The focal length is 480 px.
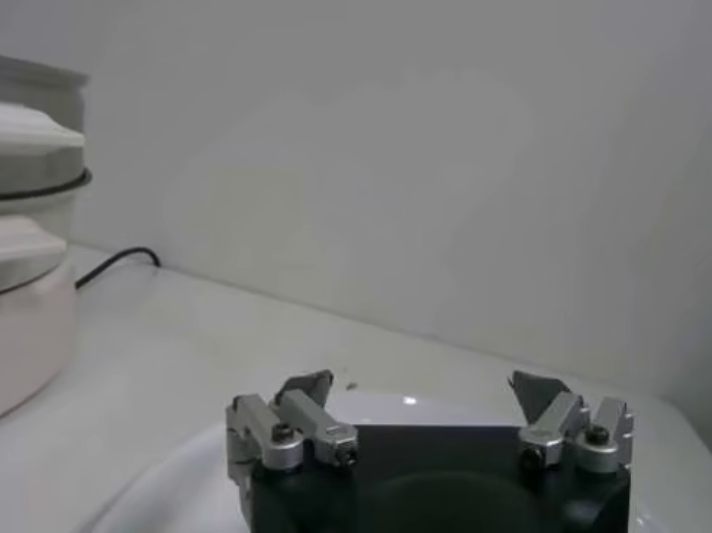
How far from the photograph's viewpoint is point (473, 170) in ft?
1.71

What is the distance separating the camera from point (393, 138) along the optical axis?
1.762 ft

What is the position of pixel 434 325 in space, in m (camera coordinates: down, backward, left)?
(0.071, -0.574, -0.095)

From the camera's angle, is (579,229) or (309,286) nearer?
(579,229)

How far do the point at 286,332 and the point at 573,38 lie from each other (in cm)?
42.3

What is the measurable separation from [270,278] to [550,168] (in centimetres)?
35.8

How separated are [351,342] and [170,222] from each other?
29.5 centimetres

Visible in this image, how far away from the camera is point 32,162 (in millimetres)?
289

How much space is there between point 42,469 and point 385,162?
407 mm

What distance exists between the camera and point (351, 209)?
0.57 metres

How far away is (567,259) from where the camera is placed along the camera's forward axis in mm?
513

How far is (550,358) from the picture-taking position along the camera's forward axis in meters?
0.54

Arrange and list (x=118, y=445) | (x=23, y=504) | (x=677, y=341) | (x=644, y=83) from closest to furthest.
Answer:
(x=23, y=504) → (x=118, y=445) → (x=644, y=83) → (x=677, y=341)

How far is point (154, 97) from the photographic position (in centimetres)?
61.0

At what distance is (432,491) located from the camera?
0.433 ft

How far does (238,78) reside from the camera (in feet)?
1.89

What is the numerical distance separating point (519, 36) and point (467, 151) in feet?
0.41

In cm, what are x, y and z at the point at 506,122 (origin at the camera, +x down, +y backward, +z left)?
(-15.3, -49.9, -16.1)

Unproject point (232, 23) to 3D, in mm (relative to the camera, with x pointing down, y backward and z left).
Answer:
(-276, -562, 139)

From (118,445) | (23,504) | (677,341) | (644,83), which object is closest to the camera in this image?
(23,504)

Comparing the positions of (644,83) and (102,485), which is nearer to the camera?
(102,485)

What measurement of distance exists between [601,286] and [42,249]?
50.0 cm
